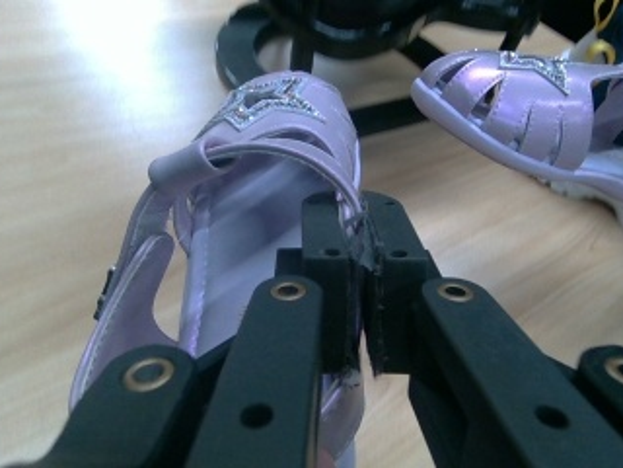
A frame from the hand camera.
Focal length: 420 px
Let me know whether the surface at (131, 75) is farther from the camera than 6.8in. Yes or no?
Yes.

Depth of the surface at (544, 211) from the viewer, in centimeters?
The camera is 35cm from the surface at (544, 211).

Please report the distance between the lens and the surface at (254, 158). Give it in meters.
0.13m from the camera.

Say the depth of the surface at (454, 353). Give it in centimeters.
6cm.

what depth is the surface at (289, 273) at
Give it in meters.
It's roughly 0.09m from the lens.

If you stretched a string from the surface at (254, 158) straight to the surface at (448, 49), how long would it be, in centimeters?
The distance is about 48cm.

